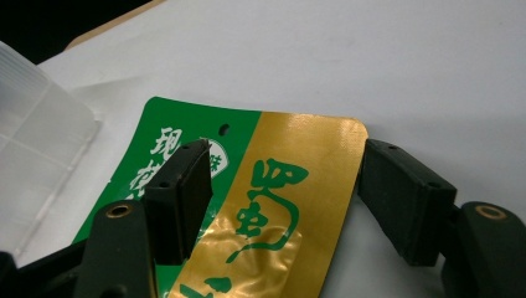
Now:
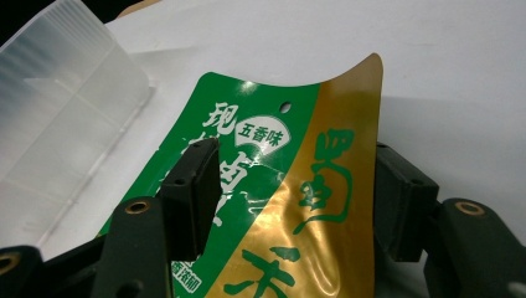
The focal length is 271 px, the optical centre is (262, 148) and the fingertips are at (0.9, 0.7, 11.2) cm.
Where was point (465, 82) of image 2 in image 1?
[365, 93]
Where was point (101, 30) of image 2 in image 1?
[34, 71]
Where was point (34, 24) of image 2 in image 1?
out of view
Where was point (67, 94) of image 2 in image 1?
[3, 140]
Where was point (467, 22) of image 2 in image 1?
[365, 38]
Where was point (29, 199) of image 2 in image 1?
out of view
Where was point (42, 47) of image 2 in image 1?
out of view
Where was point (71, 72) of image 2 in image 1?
[11, 113]
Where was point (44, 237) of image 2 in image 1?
out of view
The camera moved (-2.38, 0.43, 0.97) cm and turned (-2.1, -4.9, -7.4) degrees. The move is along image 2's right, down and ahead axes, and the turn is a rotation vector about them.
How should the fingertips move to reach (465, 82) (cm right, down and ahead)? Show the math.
Match in image 1: (365, 93)
Lens distortion: small
With the camera's turn undone = (365, 93) rotated by (2.1, 4.9, 7.4) degrees = (401, 96)
Disparity in x = 401 − 465 = -64 px
Pixels from centre = 401 − 262 = 139 px
Depth = (focal length × move right − pixels from centre × move ahead) / disparity = (271 × (-2.38) − 139 × 0.97) / (-64) = (-644.98 − 134.83) / (-64) = -779.81 / (-64) = 12.2 cm
Right of the camera ≈ 9.3 cm
Down from the camera ≈ -3.0 cm
Offset = (right, down, depth) − fingertips = (9.3, -3.0, 12.2) − (0.9, 0.7, 11.2) = (8.4, -3.7, 1.0) cm
Between the fingers? no
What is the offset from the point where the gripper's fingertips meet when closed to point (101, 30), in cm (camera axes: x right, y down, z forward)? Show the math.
Match in image 1: (34, 71)
Lens distortion: small
With the camera's turn undone = (34, 71) rotated by (2.1, 4.9, 7.4) degrees = (80, 39)
Disparity in x = 80 − 101 = -21 px
Pixels from centre = 80 − 262 = -182 px
Depth = (focal length × move right − pixels from centre × move ahead) / disparity = (271 × (-2.38) − (-182) × 0.97) / (-21) = (-644.98 − (-176.54)) / (-21) = -468.44 / (-21) = 22.3 cm
Right of the camera ≈ -13.5 cm
Down from the camera ≈ -9.9 cm
Offset = (right, down, depth) − fingertips = (-13.5, -9.9, 22.3) − (0.9, 0.7, 11.2) = (-14.4, -10.6, 11.1) cm
Between the fingers? no
